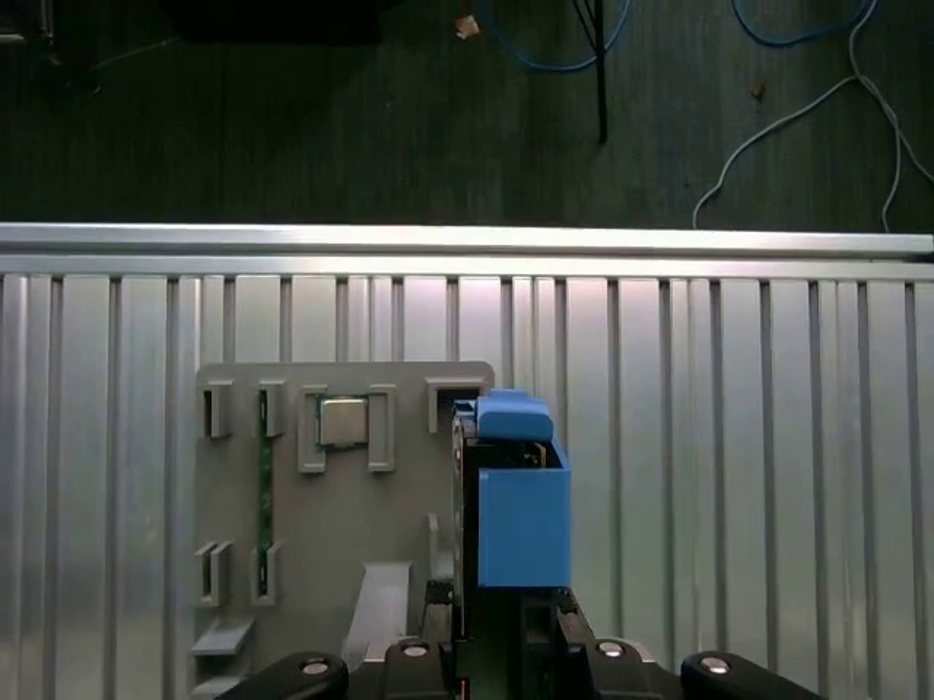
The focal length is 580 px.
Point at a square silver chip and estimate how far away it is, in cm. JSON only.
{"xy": [345, 423], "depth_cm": 39.2}
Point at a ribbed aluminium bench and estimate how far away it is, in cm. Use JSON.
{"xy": [730, 481], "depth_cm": 42.8}
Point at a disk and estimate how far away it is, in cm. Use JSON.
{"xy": [518, 512], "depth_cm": 12.3}
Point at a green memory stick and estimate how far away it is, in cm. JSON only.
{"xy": [267, 465], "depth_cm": 38.7}
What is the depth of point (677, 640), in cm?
41.9
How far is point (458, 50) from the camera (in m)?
1.262
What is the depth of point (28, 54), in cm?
119.0
